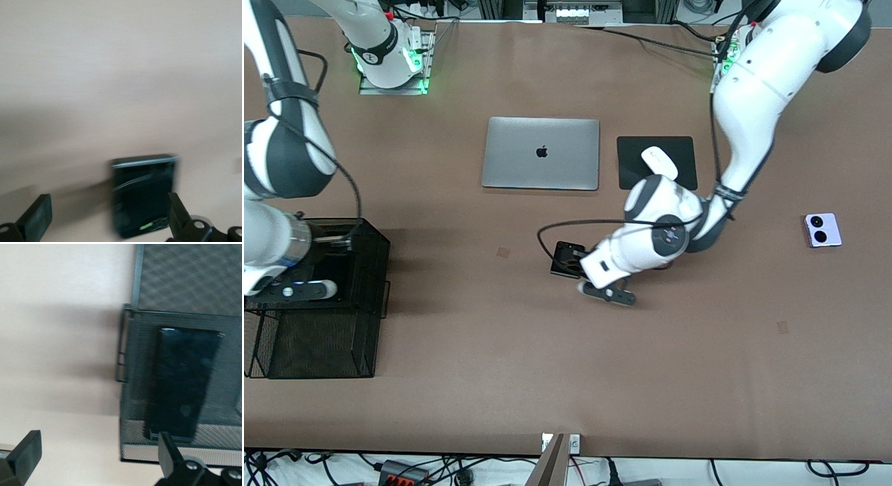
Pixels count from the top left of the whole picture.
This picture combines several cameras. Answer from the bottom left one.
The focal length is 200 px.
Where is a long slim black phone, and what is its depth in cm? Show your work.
Position in the image: (184, 385)
Endpoints: (155, 375), (207, 388)
Size in pixels = √((207 - 155)² + (388 - 375)²) = 54 px
Physical size ≈ 6.8 cm
Distance = focal length × physical size / size in pixels = 200 × 6.8 / 54 = 25.2 cm
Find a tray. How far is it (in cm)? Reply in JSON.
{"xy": [127, 393], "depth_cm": 25.9}
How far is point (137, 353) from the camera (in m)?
0.25
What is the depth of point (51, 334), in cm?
36.7
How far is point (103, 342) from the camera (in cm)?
37.2
